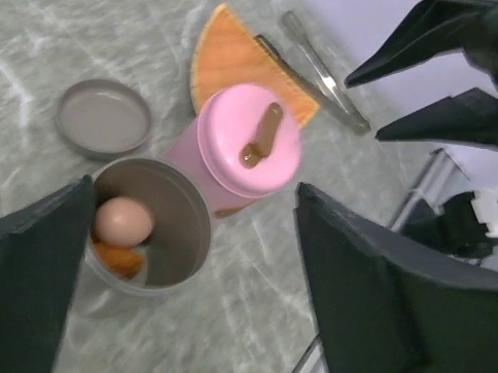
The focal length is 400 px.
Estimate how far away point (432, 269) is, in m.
0.07
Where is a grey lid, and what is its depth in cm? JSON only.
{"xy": [102, 114], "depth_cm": 49.4}
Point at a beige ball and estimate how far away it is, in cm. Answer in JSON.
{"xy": [125, 222], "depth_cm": 37.2}
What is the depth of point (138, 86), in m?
0.55
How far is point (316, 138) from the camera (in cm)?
67.9
